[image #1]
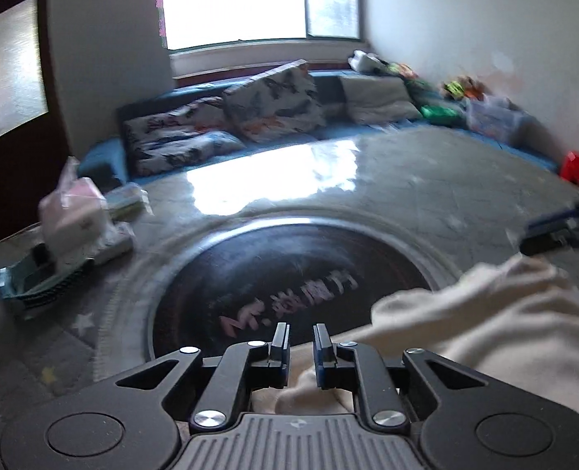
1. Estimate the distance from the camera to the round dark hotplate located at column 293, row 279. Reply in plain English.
The round dark hotplate located at column 293, row 279 appears at a camera distance of 256 millimeters.
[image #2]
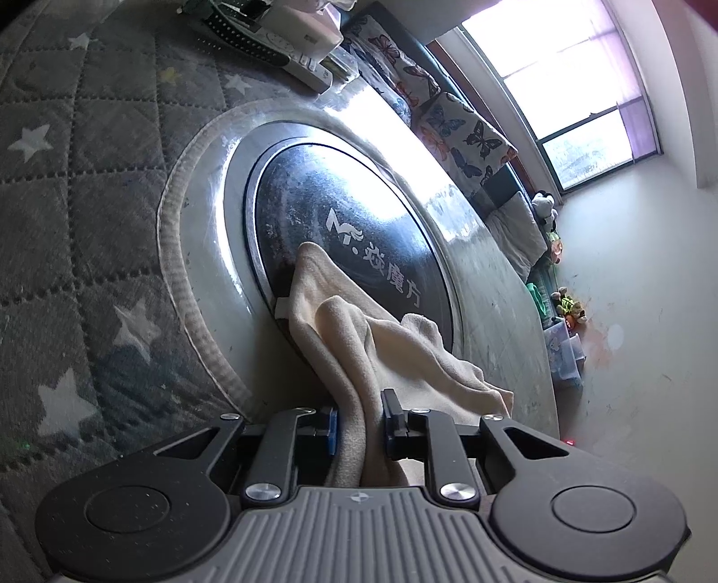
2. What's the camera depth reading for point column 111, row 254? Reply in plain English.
As far as I can tell, point column 111, row 254 is 104 millimeters from the camera.
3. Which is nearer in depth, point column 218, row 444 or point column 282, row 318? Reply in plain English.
Between point column 282, row 318 and point column 218, row 444, the nearer to the camera turns out to be point column 218, row 444.
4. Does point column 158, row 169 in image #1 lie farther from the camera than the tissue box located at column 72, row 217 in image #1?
yes
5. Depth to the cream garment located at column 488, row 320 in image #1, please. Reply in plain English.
Seen from the camera, the cream garment located at column 488, row 320 in image #1 lies at a depth of 176 millimeters.
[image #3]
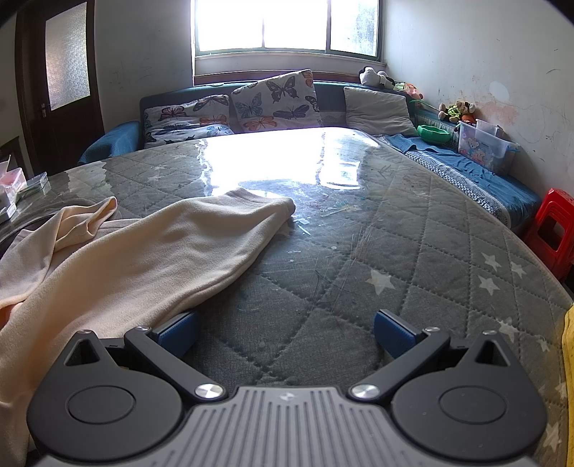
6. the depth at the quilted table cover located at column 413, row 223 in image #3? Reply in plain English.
In camera coordinates, the quilted table cover located at column 413, row 223 in image #3 has a depth of 245 millimeters.
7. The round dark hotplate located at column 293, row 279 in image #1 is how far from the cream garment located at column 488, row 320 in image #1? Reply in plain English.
distance from the cream garment located at column 488, row 320 in image #1 to the round dark hotplate located at column 293, row 279 in image #1 is roughly 159 millimeters
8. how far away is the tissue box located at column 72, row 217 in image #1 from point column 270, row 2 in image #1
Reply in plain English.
A string stretched from point column 270, row 2 in image #1 to the tissue box located at column 72, row 217 in image #1 would measure 2991 millimeters.
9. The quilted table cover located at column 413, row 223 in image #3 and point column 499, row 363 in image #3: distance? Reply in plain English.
Between the quilted table cover located at column 413, row 223 in image #3 and point column 499, row 363 in image #3, the distance is 206 millimeters.
